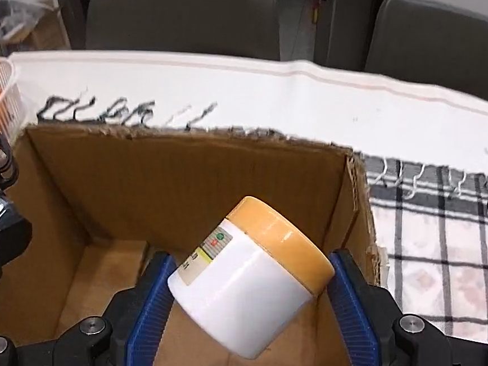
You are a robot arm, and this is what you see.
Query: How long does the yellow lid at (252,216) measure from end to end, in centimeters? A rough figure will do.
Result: 4 cm.
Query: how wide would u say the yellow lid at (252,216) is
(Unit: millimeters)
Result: 11 mm.
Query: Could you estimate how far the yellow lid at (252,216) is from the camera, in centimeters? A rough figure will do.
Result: 10 cm.
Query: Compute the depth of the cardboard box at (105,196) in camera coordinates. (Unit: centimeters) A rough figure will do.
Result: 25 cm.
